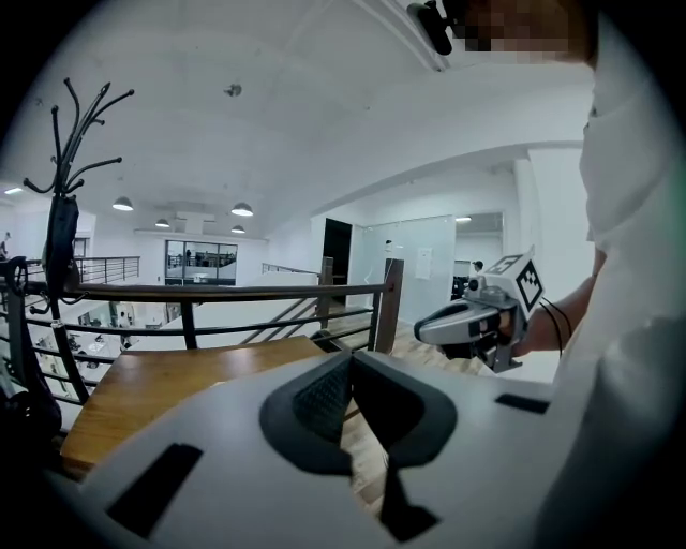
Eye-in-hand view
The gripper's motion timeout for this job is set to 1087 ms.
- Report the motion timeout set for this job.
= The motion timeout is 1087 ms.
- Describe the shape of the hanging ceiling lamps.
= The hanging lamps are dome-shaped.
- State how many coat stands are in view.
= There is one coat stand in view.
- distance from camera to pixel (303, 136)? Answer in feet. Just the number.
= 8.2
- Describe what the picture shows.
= A wide-angle view from a gripper shows a wooden surface beside a railing on an upper floor, with a coat stand on the left and a person in white holding another gripper device on the right.
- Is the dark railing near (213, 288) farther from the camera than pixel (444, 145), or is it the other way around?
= pixel (444, 145)
